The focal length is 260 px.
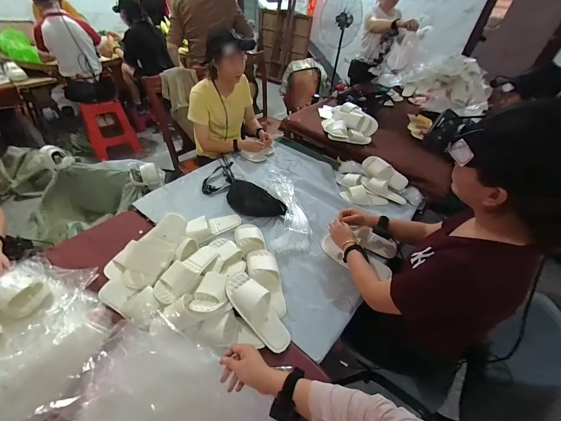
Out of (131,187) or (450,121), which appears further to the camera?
(131,187)

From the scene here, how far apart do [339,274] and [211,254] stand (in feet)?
1.458

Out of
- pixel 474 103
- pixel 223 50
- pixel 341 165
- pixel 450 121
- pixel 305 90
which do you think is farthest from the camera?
pixel 305 90

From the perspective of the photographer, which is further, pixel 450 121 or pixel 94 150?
pixel 94 150

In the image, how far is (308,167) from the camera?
4.179 ft

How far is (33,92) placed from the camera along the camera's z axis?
1930 millimetres

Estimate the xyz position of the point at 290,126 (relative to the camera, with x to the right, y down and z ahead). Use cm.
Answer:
(5.8, -47.8, 145.8)

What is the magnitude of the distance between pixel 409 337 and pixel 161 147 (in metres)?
2.262

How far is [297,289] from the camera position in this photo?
0.843 meters

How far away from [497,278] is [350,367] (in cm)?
52.9

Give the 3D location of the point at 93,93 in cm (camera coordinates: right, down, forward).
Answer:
(-137.6, -86.0, 188.2)

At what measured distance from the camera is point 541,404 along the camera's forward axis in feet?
2.255

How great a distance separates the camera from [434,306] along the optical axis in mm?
864

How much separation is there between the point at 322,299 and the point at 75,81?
2219 millimetres

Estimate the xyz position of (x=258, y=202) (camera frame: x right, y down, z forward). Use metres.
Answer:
(-0.093, -0.031, 1.056)

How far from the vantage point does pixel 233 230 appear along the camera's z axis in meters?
0.989

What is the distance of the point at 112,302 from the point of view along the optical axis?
29.75 inches

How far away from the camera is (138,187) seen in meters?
1.201

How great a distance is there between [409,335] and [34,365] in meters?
1.020

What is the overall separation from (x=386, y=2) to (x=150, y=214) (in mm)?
2090

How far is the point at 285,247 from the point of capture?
3.059 feet

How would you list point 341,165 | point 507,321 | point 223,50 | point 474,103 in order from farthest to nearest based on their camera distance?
1. point 474,103
2. point 341,165
3. point 223,50
4. point 507,321

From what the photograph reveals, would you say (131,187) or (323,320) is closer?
(323,320)
